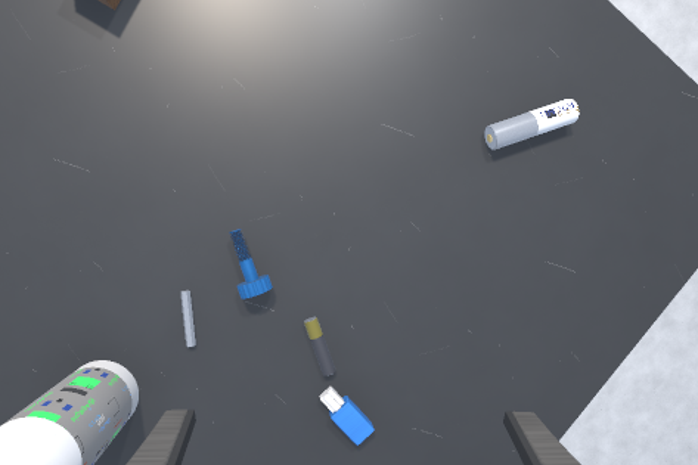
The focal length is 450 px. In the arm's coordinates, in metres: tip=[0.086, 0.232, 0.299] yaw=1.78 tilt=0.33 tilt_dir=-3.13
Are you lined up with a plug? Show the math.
Plug: pixel (347, 415)
Spot straight below the gripper: (314, 296)
Offset right in the picture: about 0.025 m
Offset up in the picture: about -0.087 m
Picture right, in the arm's axes = (cos(yaw), sin(yaw)) = (cos(1.78), sin(1.78)) = (-0.208, 0.978)
Picture up, in the arm's axes = (-sin(yaw), cos(yaw)) = (-0.978, -0.208)
Move = offset right * picture right + offset up * picture up = 0.025 * (-0.208, 0.978) + (-0.087) * (-0.978, -0.208) = (0.080, 0.043) m
Target = tip + move = (0.086, 0.232) + (0.080, 0.043) = (0.166, 0.275) m
Length of the move = sqrt(0.080^2 + 0.043^2) = 0.091 m
Lined up (within 0.02 m)? 0.091 >= 0.02, so no
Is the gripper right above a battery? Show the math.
Battery: pixel (319, 346)
Spot straight below the gripper: (314, 296)
Offset right in the picture: about 0.004 m
Offset up in the picture: about -0.036 m
Picture right, in the arm's axes = (cos(yaw), sin(yaw)) = (cos(1.78), sin(1.78)) = (-0.208, 0.978)
Picture up, in the arm's axes = (-sin(yaw), cos(yaw)) = (-0.978, -0.208)
Move = offset right * picture right + offset up * picture up = 0.004 * (-0.208, 0.978) + (-0.036) * (-0.978, -0.208) = (0.034, 0.011) m
Target = tip + move = (0.086, 0.232) + (0.034, 0.011) = (0.120, 0.243) m
Length of the move = sqrt(0.034^2 + 0.011^2) = 0.036 m
Lined up (within 0.02 m)? 0.036 >= 0.02, so no
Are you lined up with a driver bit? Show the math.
Driver bit: pixel (188, 319)
Spot straight below the gripper: (314, 296)
Offset right in the picture: about -0.093 m
Offset up in the picture: about -0.015 m
Picture right, in the arm's axes = (cos(yaw), sin(yaw)) = (cos(1.78), sin(1.78)) = (-0.208, 0.978)
Picture up, in the arm's axes = (-sin(yaw), cos(yaw)) = (-0.978, -0.208)
Move = offset right * picture right + offset up * picture up = -0.093 * (-0.208, 0.978) + (-0.015) * (-0.978, -0.208) = (0.034, -0.088) m
Target = tip + move = (0.086, 0.232) + (0.034, -0.088) = (0.120, 0.144) m
Length of the move = sqrt(0.034^2 + (-0.088)^2) = 0.094 m
Lined up (within 0.02 m)? 0.094 >= 0.02, so no
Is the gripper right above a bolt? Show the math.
Bolt: pixel (248, 269)
Spot straight below the gripper: (314, 296)
Offset right in the picture: about -0.048 m
Offset up in the picture: about 0.024 m
Picture right, in the arm's axes = (cos(yaw), sin(yaw)) = (cos(1.78), sin(1.78)) = (-0.208, 0.978)
Picture up, in the arm's axes = (-sin(yaw), cos(yaw)) = (-0.978, -0.208)
Move = offset right * picture right + offset up * picture up = -0.048 * (-0.208, 0.978) + 0.024 * (-0.978, -0.208) = (-0.013, -0.052) m
Target = tip + move = (0.086, 0.232) + (-0.013, -0.052) = (0.073, 0.180) m
Length of the move = sqrt((-0.013)^2 + (-0.052)^2) = 0.054 m
Lined up (within 0.02 m)? 0.054 >= 0.02, so no
